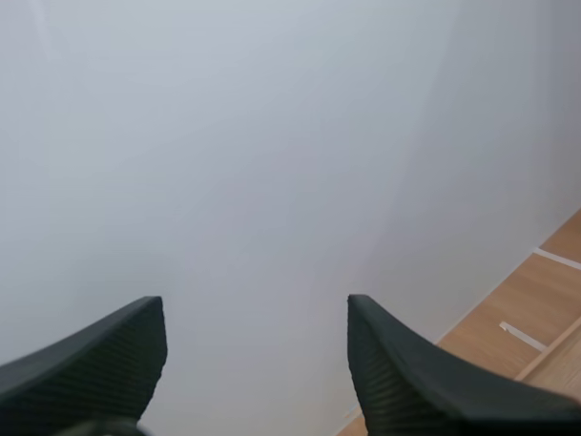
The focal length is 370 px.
From the camera, how far is the spot at (21, 272) in inches? Roughly is fine.
=> 16 in
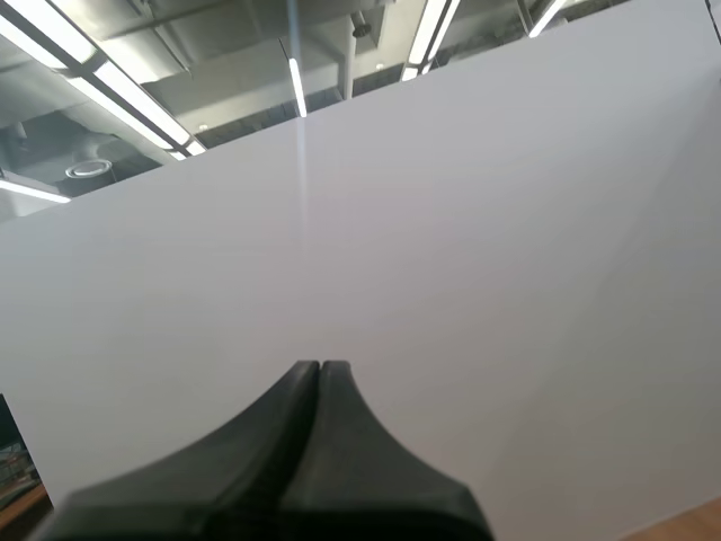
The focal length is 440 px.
From the camera, how far is the spot at (366, 388) in inches? Roughly is fine.
=> 26 in
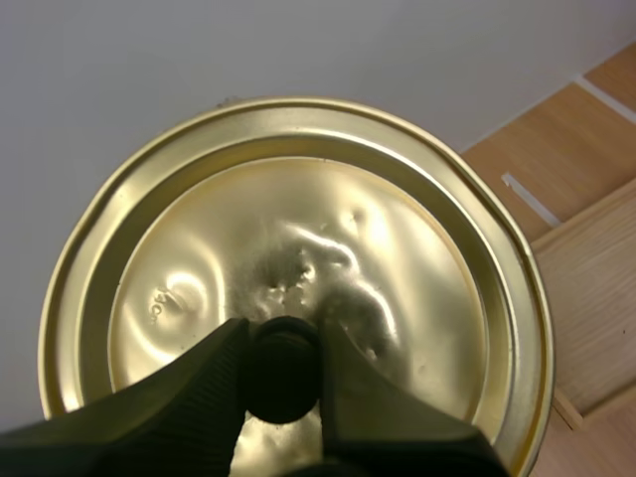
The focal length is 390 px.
From the camera, how far is the spot at (347, 158) in inches? Roughly is fine.
=> 5 in
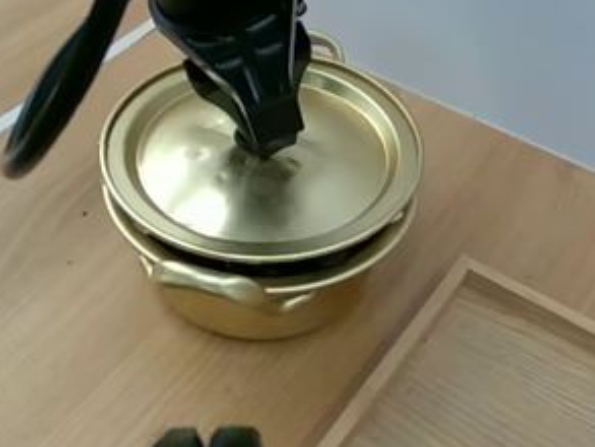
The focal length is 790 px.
From the camera, how far is the spot at (74, 382) in inches? Roughly is fine.
=> 16 in
